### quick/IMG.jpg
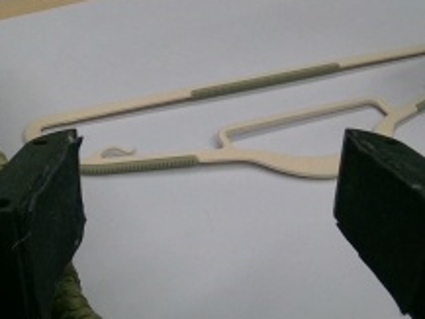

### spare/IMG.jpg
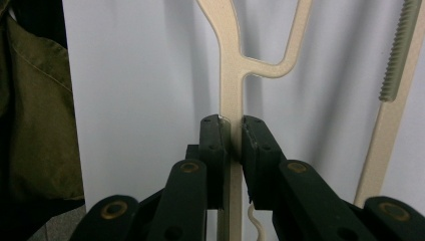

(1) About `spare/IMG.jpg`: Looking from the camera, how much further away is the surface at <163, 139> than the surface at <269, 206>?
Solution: 7 cm
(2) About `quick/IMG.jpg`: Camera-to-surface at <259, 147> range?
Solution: 32 cm
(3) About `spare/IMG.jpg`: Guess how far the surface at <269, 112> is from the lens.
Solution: 14 cm
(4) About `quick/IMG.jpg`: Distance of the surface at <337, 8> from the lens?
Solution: 53 cm
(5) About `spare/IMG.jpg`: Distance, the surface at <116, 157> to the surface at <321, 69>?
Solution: 15 cm
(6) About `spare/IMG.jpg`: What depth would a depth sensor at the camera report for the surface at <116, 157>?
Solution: 16 cm
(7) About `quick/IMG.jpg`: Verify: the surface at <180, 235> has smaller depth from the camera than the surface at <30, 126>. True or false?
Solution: true
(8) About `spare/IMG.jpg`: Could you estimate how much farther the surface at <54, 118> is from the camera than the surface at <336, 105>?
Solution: 9 cm
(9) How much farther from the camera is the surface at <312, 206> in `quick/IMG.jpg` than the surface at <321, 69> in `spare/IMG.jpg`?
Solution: 15 cm
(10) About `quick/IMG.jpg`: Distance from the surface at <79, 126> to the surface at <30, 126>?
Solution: 4 cm
